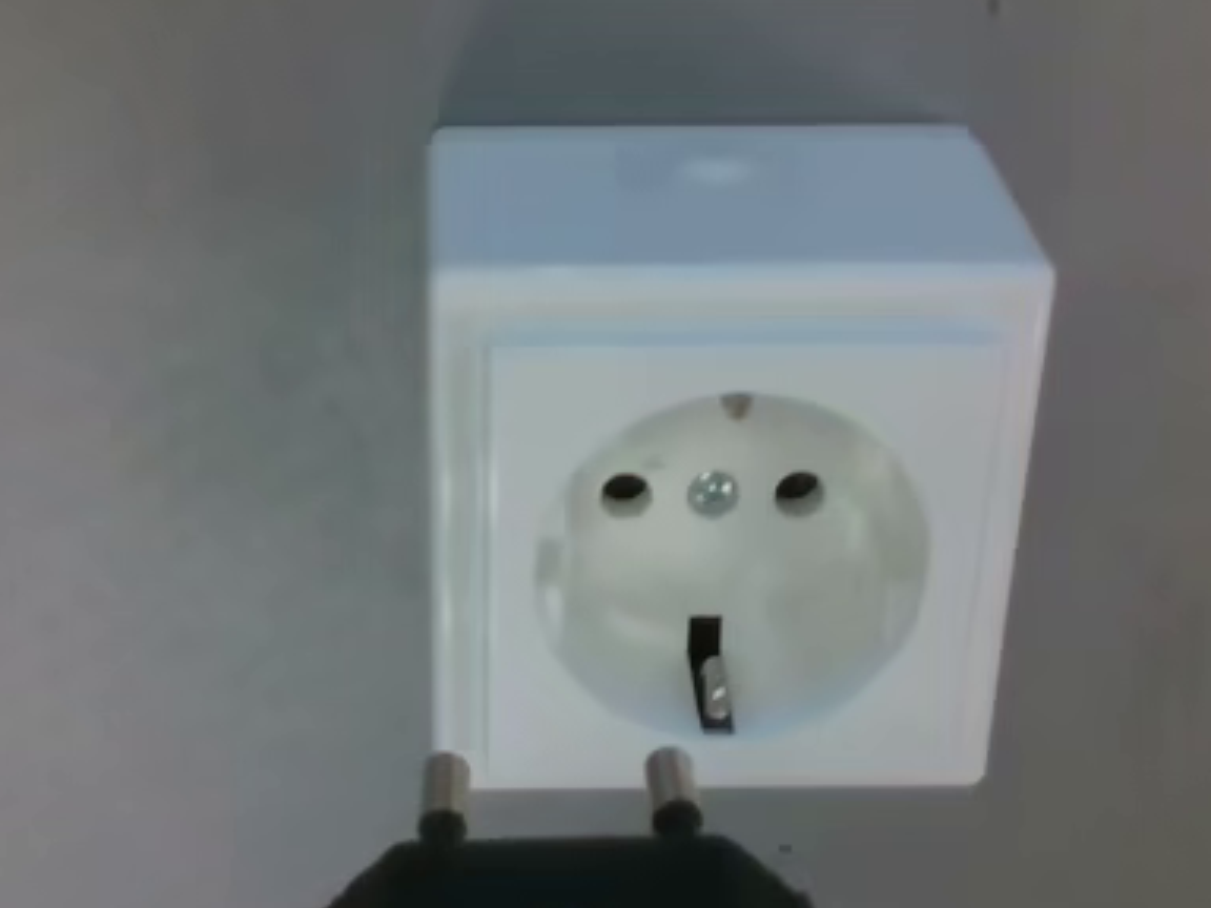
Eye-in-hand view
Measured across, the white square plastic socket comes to 59 millimetres.
